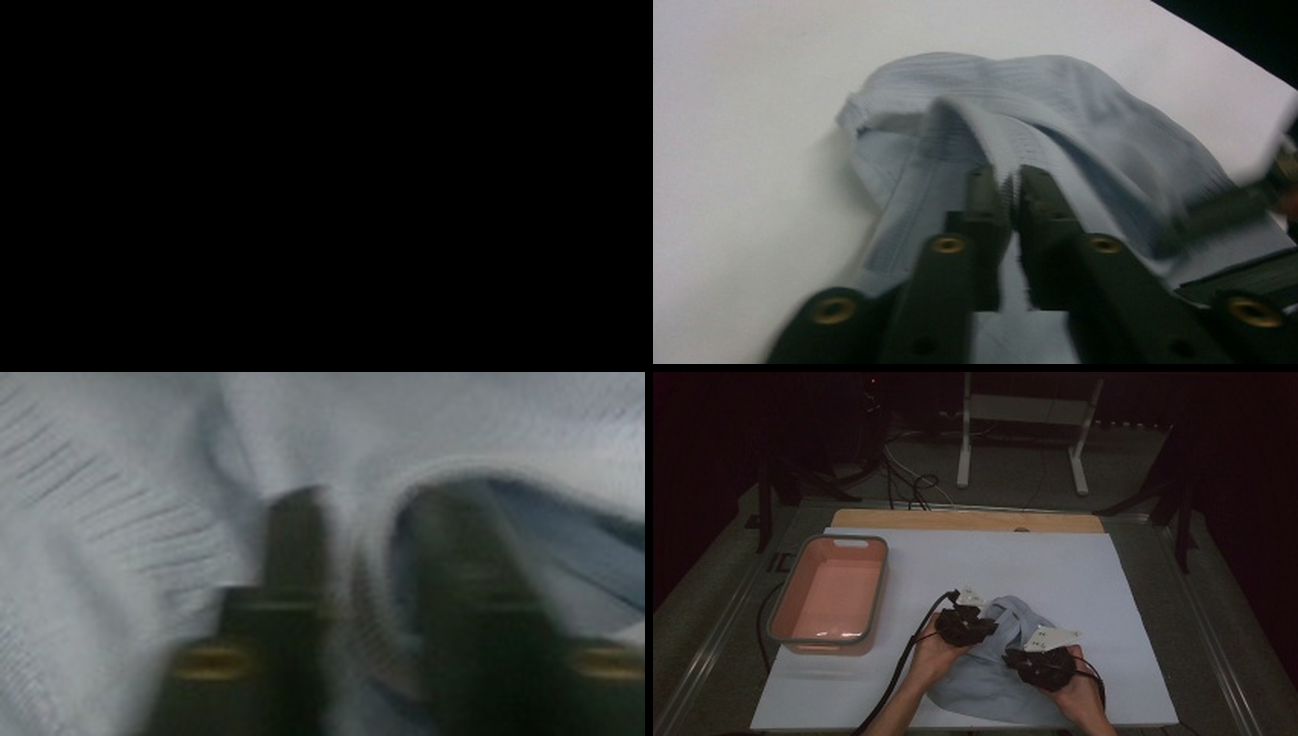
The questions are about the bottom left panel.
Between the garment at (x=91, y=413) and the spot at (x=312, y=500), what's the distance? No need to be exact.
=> distance from the garment at (x=91, y=413) to the spot at (x=312, y=500) is roughly 62 mm
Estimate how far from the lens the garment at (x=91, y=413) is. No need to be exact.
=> The garment at (x=91, y=413) sits 143 mm from the camera.
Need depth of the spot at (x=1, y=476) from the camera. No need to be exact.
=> Looking through the camera, the spot at (x=1, y=476) is about 136 mm away.
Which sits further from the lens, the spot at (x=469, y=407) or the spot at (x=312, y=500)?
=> Seen from the camera, of the spot at (x=312, y=500) and the spot at (x=469, y=407) the further one is the spot at (x=469, y=407).
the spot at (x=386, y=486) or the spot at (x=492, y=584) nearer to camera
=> Looking at the spot at (x=386, y=486) and the spot at (x=492, y=584), the camera sits closer to the spot at (x=492, y=584).
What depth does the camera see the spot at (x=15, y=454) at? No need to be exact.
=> The spot at (x=15, y=454) is at a depth of 139 mm.
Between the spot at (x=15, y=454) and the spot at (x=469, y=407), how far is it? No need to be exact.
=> Measured in 3D, the distance from the spot at (x=469, y=407) to the spot at (x=15, y=454) is 87 mm.
